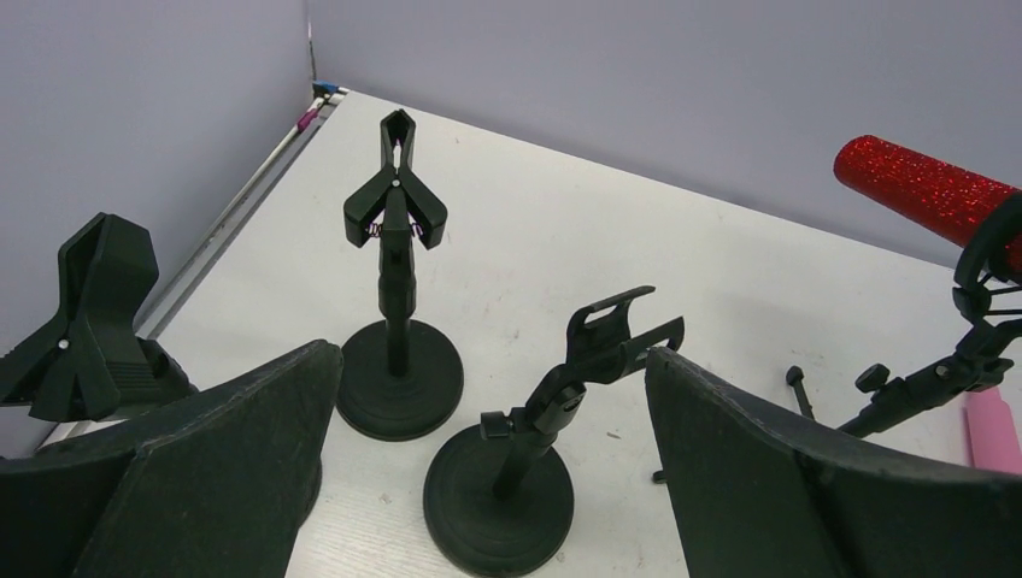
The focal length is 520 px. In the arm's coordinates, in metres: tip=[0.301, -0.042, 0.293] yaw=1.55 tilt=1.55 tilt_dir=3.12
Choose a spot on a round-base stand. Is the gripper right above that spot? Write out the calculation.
Round-base stand: at (498, 536)
Where the gripper would land: (429, 558)
Error right in the image ~ 0.047 m
Error up in the image ~ 0.014 m
Image right, in the arm's axes = (cos(yaw), sin(yaw)) = (cos(1.55), sin(1.55)) = (0.021, 1.000)
Image up, in the arm's axes = (-sin(yaw), cos(yaw)) = (-1.000, 0.021)
Move = error right * image right + error up * image up = 0.047 * (0.021, 1.000) + 0.014 * (-1.000, 0.021) = (-0.013, 0.047) m
Target = tip + move = (0.301, -0.042) + (-0.013, 0.047) = (0.288, 0.005) m
Distance to move = sqrt((-0.013)**2 + 0.047**2) = 0.049 m
Lined up (within 0.02 m)? 0.049 >= 0.02, so no
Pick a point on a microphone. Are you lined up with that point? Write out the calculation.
Microphone: at (941, 195)
Where the gripper would land: (429, 558)
Error right in the image ~ 0.282 m
Error up in the image ~ 0.168 m
Image right, in the arm's axes = (cos(yaw), sin(yaw)) = (cos(1.55), sin(1.55)) = (0.021, 1.000)
Image up, in the arm's axes = (-sin(yaw), cos(yaw)) = (-1.000, 0.021)
Move = error right * image right + error up * image up = 0.282 * (0.021, 1.000) + 0.168 * (-1.000, 0.021) = (-0.162, 0.286) m
Target = tip + move = (0.301, -0.042) + (-0.162, 0.286) = (0.139, 0.244) m
Distance to move = sqrt((-0.162)**2 + 0.286**2) = 0.329 m
Lined up (within 0.02 m)? 0.329 >= 0.02, so no
